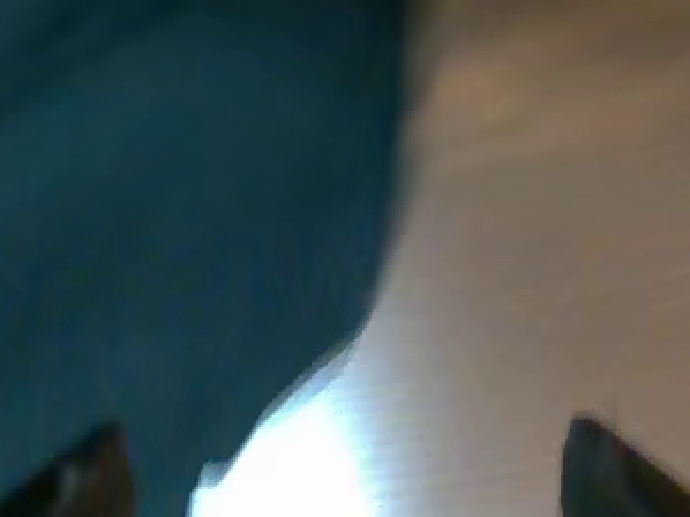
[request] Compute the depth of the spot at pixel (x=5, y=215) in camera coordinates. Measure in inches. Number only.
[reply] 7.8
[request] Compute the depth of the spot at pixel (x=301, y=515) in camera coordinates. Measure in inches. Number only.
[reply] 8.7
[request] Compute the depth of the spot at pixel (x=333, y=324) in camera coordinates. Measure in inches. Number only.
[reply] 8.1
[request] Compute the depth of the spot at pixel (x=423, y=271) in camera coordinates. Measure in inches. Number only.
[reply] 7.9
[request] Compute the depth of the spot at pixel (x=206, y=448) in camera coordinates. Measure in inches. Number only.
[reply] 8.5
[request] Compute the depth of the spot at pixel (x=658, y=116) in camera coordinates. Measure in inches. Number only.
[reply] 7.4
